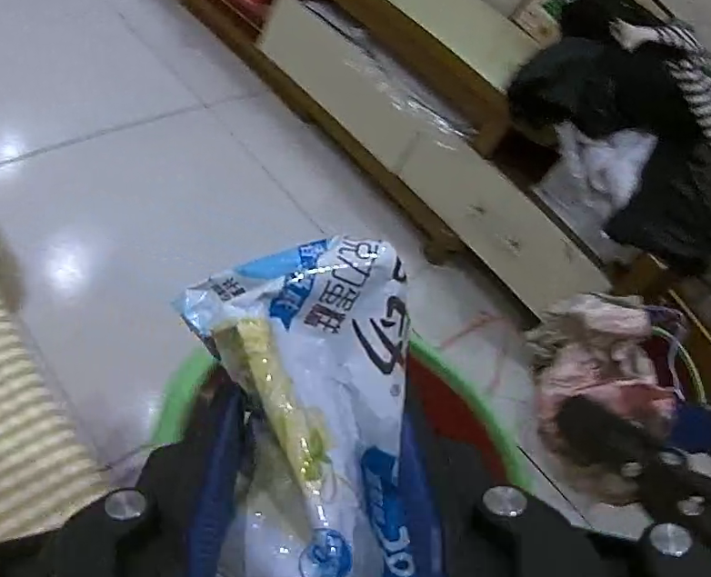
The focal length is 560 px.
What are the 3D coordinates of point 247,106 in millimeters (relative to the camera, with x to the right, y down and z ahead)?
(-254, -431, 1262)

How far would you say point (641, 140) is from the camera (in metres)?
0.888

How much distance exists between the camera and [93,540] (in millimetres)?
66

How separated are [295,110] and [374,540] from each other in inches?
51.89

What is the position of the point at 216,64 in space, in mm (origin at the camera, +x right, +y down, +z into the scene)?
(-350, -570, 1315)

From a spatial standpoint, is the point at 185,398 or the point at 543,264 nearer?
the point at 185,398

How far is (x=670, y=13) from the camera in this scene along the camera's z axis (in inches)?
38.39

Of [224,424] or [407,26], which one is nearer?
[224,424]

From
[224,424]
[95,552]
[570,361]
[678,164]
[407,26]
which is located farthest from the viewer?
[407,26]

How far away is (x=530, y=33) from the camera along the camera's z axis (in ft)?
3.939

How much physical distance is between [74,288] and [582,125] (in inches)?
34.96

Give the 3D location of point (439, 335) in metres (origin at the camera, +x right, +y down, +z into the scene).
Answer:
(0.164, 0.092, 1.081)

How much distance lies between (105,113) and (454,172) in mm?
738

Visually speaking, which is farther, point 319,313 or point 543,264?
point 543,264

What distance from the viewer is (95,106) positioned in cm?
105.7

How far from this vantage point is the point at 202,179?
3.488 ft

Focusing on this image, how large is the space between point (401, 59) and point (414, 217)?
1.110 feet

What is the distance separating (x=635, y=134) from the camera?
89.1 cm

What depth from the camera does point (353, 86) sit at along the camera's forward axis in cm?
114.3

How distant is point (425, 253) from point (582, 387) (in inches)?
39.54

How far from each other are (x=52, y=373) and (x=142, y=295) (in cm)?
20.3

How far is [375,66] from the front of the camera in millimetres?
1086

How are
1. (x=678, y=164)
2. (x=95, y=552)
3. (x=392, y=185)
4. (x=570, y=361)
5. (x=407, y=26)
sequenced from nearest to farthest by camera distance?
(x=95, y=552) → (x=570, y=361) → (x=678, y=164) → (x=407, y=26) → (x=392, y=185)
